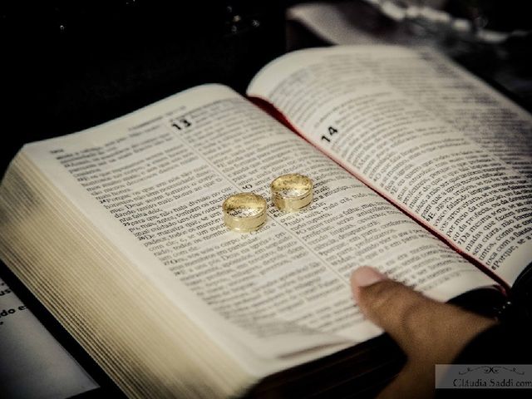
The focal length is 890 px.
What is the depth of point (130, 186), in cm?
47.8
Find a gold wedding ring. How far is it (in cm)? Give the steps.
Pixel: (244, 212)
Endpoints: (224, 214), (265, 209)
Span in the image = √((265 − 224)² + (214 − 209)²) = 41 px
Actual span ≈ 2.1 cm
Distance from the camera = focal length × actual span ÷ span in the image = 890 × 2.1 ÷ 41 = 45.6 cm
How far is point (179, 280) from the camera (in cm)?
41.6
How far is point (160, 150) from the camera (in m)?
0.507
